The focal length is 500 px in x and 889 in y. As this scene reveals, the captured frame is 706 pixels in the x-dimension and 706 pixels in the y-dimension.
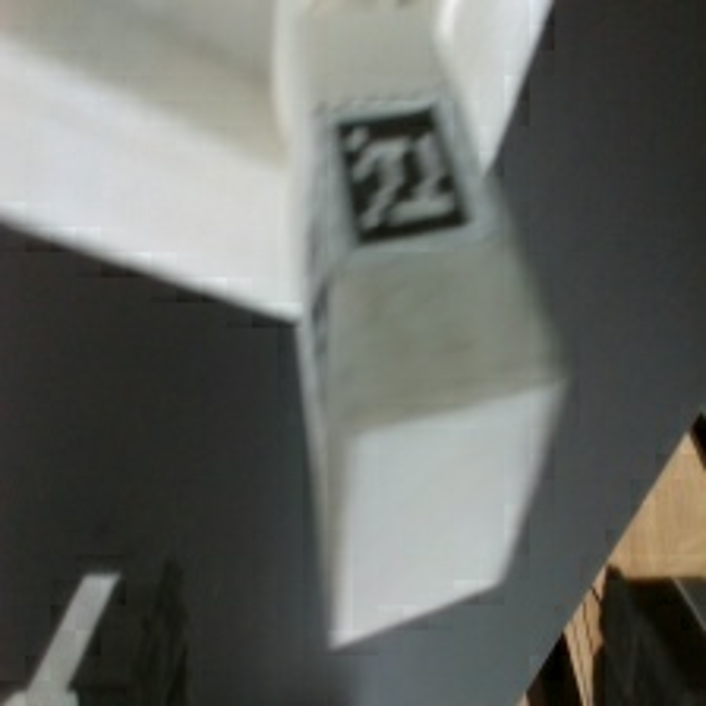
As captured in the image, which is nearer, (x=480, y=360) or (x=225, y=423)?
(x=480, y=360)

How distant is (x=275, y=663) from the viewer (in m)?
0.287

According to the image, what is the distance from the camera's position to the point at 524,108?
166 mm

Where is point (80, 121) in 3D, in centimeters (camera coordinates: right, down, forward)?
(-6.8, -3.1, 12.2)

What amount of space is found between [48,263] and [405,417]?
155 mm

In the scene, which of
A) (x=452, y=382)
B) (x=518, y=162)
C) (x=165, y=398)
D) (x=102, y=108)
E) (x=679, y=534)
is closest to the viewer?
(x=452, y=382)

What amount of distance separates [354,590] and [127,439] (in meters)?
0.160

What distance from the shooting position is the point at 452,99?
94 millimetres

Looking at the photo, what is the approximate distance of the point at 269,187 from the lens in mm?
135

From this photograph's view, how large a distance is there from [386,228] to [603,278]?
15.5 centimetres

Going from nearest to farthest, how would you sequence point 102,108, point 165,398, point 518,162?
1. point 102,108
2. point 518,162
3. point 165,398

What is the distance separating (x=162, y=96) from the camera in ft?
0.425

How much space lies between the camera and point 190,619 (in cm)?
26.0

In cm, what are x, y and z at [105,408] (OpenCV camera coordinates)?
(-10.0, 1.3, 19.7)

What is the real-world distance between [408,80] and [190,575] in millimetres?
198

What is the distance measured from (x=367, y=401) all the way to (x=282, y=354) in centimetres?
13.8

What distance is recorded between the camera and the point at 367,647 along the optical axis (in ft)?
0.955

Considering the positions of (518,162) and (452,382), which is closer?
(452,382)

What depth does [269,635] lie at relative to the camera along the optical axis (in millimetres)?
275

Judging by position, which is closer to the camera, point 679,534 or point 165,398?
point 165,398

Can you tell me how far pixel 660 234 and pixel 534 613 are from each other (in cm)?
15.5

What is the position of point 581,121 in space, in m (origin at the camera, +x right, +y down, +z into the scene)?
(0.076, -0.043, 0.171)

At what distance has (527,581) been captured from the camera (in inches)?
11.18
